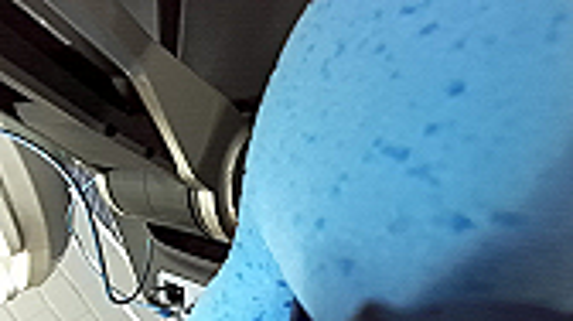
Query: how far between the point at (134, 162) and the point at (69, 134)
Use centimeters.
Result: My estimate is 5.0 cm.
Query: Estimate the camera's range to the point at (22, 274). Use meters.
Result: 0.497 m.
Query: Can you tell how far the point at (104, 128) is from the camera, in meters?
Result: Depth: 0.197 m.
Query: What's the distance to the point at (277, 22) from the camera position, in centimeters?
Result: Close to 34.5 cm.
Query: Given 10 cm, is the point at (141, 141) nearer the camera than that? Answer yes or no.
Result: No
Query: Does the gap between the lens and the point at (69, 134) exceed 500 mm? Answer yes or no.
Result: No
